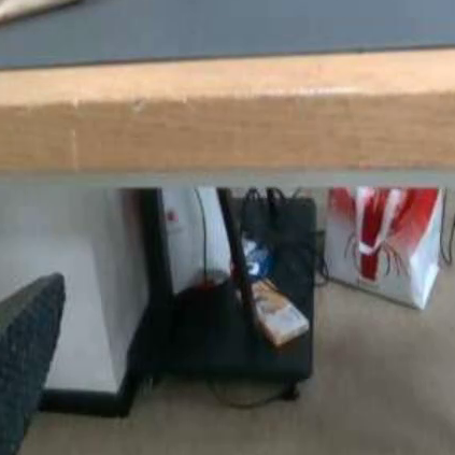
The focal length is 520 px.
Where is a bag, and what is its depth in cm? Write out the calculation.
Location: (382, 243)
Edges: (325, 243), (439, 249)
Apparent size = √((439 − 325)² + (249 − 243)²) = 114 px
Real size ≈ 29.4 cm
Depth = focal length × real size / apparent size = 520 × 29.4 / 114 = 134.1 cm
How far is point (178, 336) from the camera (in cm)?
121.6
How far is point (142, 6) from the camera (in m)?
0.305
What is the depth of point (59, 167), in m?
0.190
